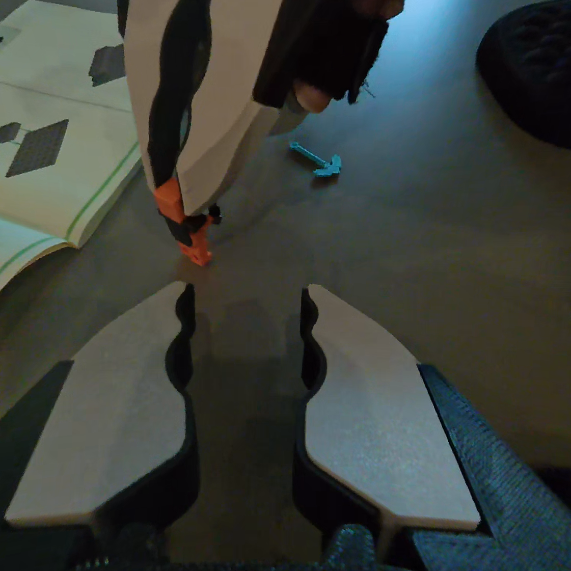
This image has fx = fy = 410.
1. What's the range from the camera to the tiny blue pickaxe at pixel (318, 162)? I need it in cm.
24.0 cm
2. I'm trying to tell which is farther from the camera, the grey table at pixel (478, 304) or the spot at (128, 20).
the grey table at pixel (478, 304)
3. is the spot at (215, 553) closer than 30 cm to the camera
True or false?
true
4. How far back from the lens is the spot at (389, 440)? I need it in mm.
75 mm
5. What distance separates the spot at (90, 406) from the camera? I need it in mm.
76 mm
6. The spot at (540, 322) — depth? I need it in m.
0.193 m
